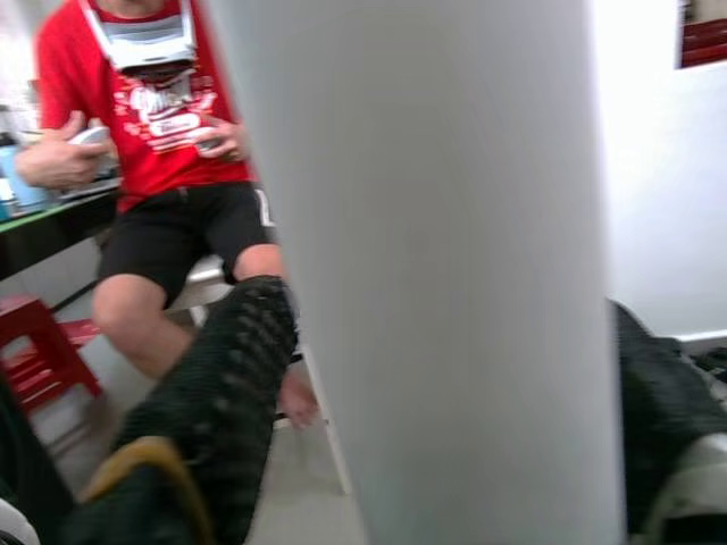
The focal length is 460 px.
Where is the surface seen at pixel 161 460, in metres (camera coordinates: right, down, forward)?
(-0.029, 0.028, 0.065)

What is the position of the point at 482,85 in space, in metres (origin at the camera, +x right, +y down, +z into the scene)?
(0.011, -0.017, 0.042)

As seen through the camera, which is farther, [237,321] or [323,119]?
[237,321]

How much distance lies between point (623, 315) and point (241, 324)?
0.209ft

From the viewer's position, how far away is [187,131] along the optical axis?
3.516 feet

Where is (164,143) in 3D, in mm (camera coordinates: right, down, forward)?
(-479, -291, 1079)

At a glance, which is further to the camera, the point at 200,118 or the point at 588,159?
the point at 200,118

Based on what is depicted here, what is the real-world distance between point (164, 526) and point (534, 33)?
74mm

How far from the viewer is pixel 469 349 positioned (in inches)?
1.98

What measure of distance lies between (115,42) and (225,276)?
56.4 centimetres

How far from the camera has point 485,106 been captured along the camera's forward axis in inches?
1.69

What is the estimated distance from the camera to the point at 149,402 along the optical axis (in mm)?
71

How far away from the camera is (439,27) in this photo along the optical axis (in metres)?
0.041

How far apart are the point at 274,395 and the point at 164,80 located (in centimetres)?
114.6

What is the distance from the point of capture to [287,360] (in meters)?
0.083

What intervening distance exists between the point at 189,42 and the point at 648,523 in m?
1.156

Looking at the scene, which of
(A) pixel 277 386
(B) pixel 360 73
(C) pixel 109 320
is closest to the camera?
(B) pixel 360 73

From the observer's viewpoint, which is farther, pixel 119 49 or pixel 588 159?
pixel 119 49

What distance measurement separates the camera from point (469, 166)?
0.044 metres

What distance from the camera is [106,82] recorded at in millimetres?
1029

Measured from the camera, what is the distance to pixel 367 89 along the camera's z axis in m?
0.043

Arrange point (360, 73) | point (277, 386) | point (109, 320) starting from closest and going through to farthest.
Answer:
point (360, 73), point (277, 386), point (109, 320)
